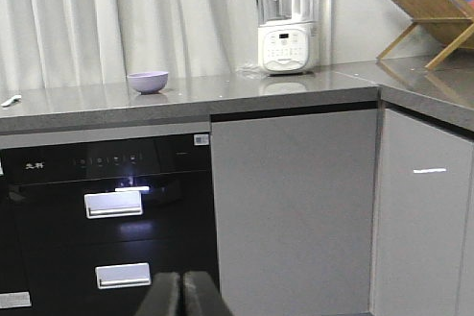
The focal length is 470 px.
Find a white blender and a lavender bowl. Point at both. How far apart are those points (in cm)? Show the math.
White blender: at (289, 26), depth ≈ 157.7 cm
Lavender bowl: at (147, 81), depth ≈ 146.0 cm
Gap across the image ≈ 50.5 cm
Depth gap = 157.7 - 146.0 = 11.7 cm
Total distance = √(gap across the image² + depth gap²) = √(50.5² + 11.7²) = 51.8 cm
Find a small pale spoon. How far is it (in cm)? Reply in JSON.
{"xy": [11, 101], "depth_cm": 153.1}
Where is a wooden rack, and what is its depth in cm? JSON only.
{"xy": [433, 12], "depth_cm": 154.9}
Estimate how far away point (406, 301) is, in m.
1.252
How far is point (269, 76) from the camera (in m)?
1.654
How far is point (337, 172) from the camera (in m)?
1.360
